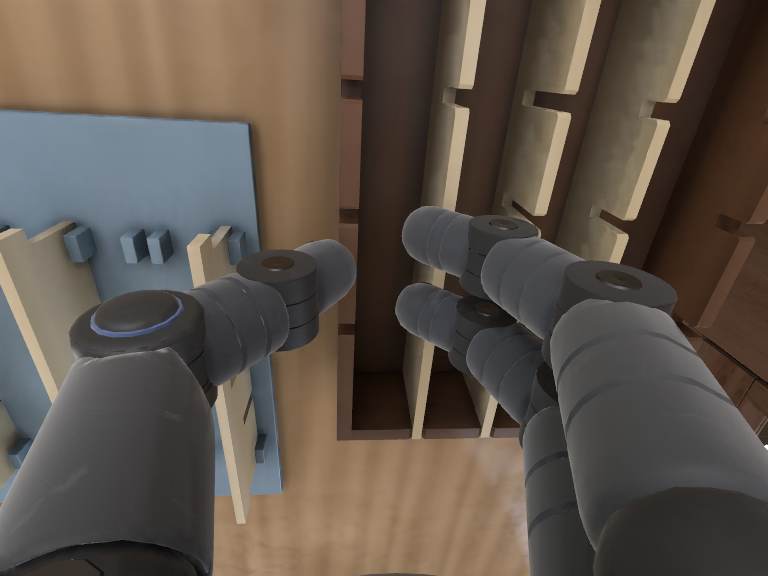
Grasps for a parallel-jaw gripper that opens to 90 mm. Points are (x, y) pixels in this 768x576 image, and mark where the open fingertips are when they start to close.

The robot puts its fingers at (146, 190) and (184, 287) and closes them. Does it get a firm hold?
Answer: Yes

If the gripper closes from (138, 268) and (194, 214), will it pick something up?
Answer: No

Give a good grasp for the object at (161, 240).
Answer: [[153, 198], [177, 281]]

